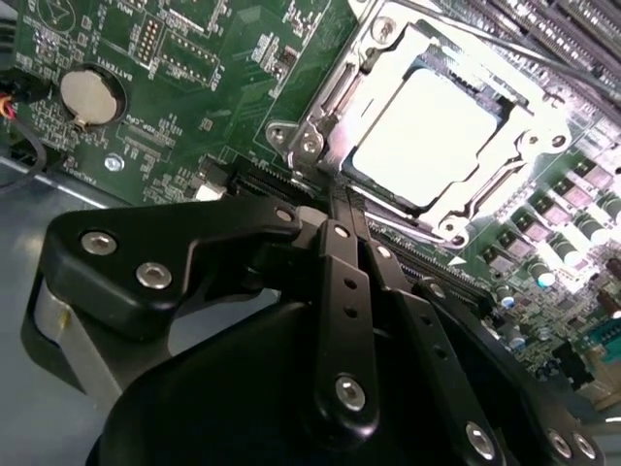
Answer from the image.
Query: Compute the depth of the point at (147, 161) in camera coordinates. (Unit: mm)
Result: Close to 159 mm.
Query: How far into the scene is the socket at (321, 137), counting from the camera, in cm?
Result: Roughly 14.5 cm from the viewpoint.
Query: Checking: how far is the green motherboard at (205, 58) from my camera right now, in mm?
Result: Roughly 136 mm from the viewpoint.
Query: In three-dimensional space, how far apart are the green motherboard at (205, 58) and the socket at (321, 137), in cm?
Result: Looks like 5.0 cm.
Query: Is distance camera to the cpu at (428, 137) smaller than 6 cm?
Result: no
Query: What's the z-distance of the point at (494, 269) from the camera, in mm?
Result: That's 185 mm.
